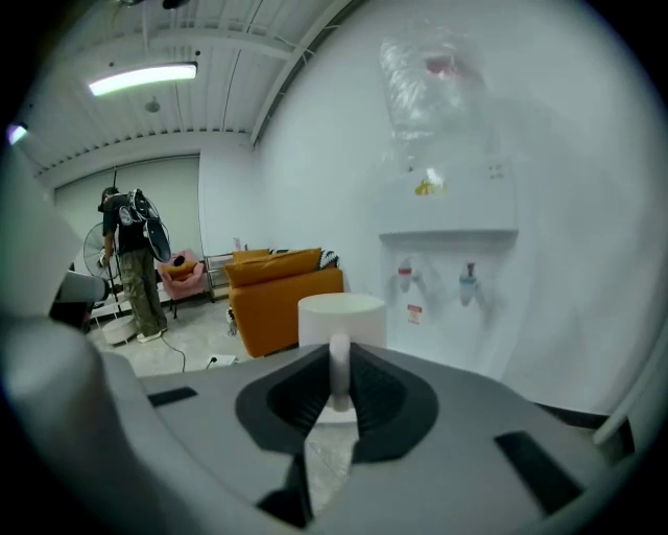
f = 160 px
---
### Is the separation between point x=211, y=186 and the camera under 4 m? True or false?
True

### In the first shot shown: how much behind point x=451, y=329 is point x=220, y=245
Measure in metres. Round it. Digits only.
2.0

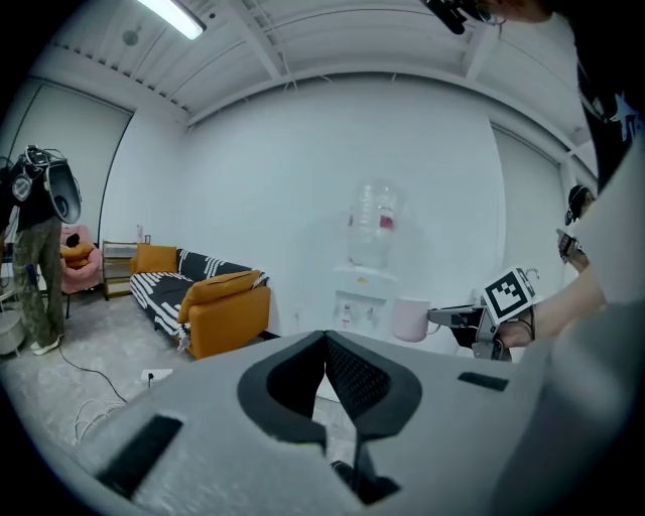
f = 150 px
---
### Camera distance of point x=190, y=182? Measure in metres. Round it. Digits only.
1.6

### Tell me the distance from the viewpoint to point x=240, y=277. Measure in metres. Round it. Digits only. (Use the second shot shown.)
0.9

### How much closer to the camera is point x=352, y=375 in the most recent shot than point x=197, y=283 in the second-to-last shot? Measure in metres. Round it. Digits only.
1.8

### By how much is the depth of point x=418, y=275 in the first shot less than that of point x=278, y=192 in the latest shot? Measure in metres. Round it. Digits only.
0.9

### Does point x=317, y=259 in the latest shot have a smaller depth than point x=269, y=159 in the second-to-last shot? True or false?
True

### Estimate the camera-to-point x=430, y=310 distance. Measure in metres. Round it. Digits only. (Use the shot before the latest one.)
0.3

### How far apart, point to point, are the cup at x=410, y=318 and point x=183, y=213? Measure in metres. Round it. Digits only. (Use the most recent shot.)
2.6

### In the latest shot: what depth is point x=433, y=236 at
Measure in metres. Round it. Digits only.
0.9

